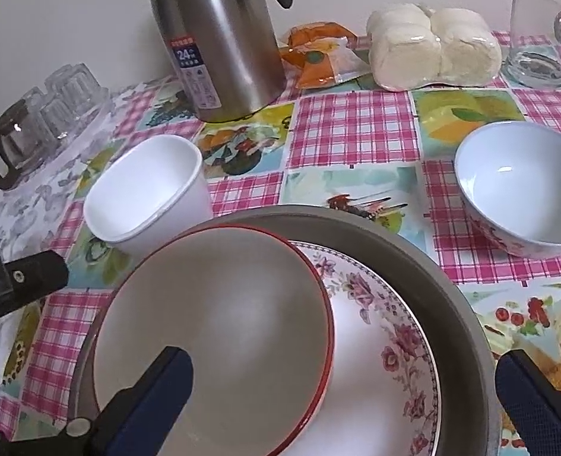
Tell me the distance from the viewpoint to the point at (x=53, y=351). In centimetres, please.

It's 28.1 centimetres away.

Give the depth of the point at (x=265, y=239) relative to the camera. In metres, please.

Roughly 0.159 metres.

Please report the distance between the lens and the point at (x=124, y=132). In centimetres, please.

48.5 centimetres, roughly.

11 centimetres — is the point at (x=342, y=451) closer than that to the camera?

no

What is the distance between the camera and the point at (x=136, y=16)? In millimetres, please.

512 millimetres.

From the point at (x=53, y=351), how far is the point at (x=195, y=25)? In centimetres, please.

They're about 34.4 centimetres apart.

